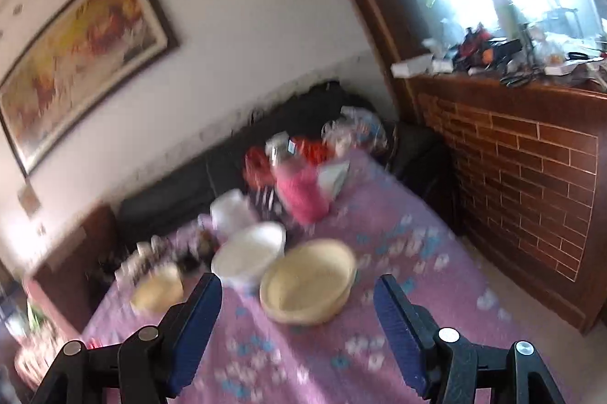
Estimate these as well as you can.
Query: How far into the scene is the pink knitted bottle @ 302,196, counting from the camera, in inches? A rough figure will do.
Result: Estimated at 23 inches.
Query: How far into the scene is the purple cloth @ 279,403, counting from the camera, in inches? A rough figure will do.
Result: Estimated at 11 inches.
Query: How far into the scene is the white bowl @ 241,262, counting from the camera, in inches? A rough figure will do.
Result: Estimated at 21 inches.
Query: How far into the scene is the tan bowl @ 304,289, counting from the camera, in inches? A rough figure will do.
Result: Estimated at 17 inches.
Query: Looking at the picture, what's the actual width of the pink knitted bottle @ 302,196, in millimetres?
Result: I'd estimate 90 millimetres.
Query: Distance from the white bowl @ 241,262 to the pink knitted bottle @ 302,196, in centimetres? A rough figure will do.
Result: Straight line: 18 centimetres.
